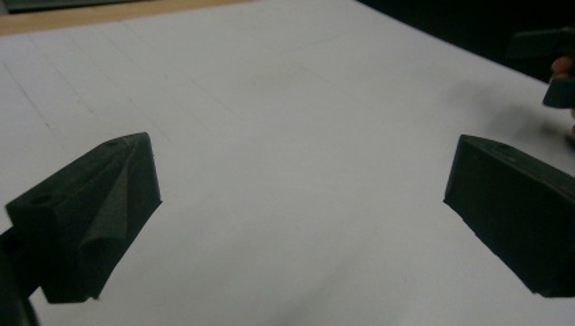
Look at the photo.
Between point (251, 256) and point (144, 97), which is nearer the lens?
Answer: point (251, 256)
Quick one: point (506, 174) or point (280, 262), which is farther out from the camera?
Answer: point (280, 262)
At what distance from the camera does point (259, 155) appear (cm)?
Answer: 22.5
Give me the depth of point (353, 151). Give it in cm.
Answer: 24.6
How far off is point (140, 158) from whoever took this picture (cm)?
Answer: 8.0
